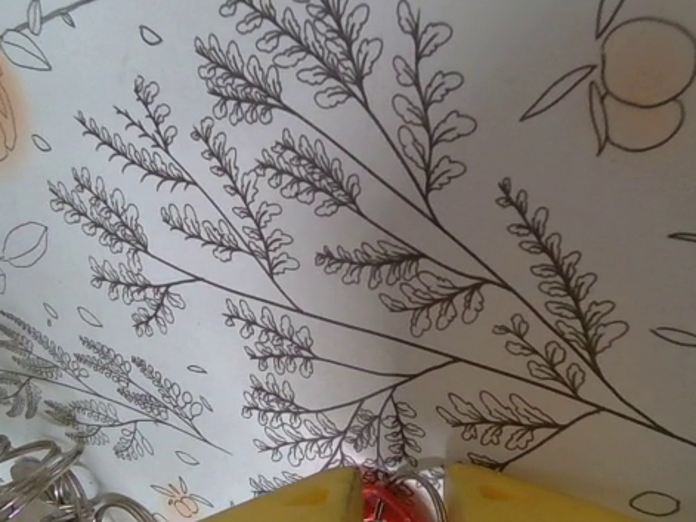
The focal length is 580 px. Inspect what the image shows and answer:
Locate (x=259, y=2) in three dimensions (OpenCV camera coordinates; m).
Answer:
(-0.012, -0.034, 0.077)

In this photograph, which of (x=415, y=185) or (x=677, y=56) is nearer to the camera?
(x=677, y=56)

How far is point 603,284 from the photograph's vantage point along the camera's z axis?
0.221ft

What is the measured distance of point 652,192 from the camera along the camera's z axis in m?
0.061

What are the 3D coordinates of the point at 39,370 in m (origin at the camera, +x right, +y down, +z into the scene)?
(-0.076, 0.027, 0.148)

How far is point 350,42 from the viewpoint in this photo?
0.072m

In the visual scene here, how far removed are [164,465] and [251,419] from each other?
0.121 feet

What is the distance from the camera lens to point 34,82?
0.347 ft

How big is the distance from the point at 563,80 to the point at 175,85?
0.189ft

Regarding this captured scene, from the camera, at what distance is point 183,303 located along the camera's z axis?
10.9cm

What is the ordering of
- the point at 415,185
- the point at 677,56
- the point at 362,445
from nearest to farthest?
1. the point at 677,56
2. the point at 415,185
3. the point at 362,445

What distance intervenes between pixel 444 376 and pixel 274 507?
0.030 m

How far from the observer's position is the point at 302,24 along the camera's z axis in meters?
0.075

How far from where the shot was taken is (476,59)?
0.214ft

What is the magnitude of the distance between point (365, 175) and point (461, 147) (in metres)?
0.015

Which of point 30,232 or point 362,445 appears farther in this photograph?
point 30,232

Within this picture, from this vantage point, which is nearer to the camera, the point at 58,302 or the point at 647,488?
the point at 647,488

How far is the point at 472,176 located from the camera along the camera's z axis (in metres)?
0.071

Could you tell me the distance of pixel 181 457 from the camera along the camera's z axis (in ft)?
0.429

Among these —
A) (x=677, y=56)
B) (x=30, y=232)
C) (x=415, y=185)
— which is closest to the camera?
(x=677, y=56)

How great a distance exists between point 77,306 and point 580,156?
0.353 feet

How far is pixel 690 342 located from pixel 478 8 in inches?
1.80

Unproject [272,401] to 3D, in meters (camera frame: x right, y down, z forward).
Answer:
(-0.014, 0.026, 0.107)
